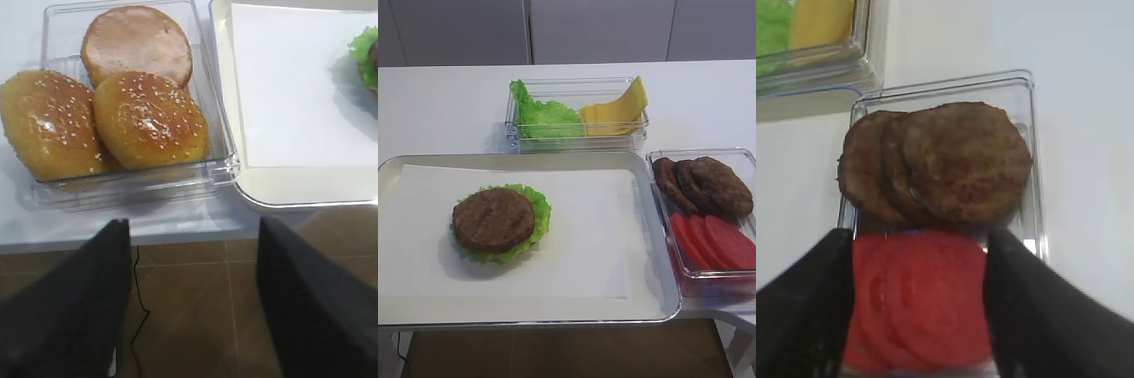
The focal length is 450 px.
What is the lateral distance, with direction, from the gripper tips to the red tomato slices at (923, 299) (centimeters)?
0.3 centimeters to the right
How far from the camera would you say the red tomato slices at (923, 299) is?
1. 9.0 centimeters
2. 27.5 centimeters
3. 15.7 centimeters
2
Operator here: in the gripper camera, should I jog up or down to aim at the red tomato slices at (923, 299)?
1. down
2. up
1
